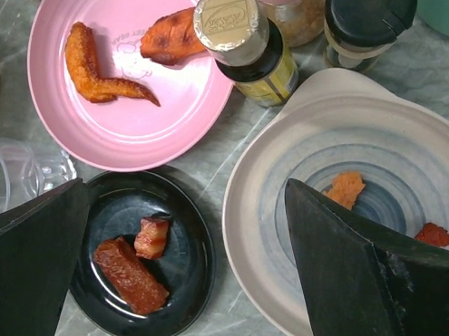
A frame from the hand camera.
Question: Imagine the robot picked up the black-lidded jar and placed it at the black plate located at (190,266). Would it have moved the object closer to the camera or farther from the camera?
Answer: farther

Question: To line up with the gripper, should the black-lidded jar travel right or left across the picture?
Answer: left

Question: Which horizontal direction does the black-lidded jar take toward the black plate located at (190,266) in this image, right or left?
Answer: left

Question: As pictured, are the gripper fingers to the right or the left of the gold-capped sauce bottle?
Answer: left

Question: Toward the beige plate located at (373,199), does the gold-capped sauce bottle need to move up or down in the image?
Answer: down

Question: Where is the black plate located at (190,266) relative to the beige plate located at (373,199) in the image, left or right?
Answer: left

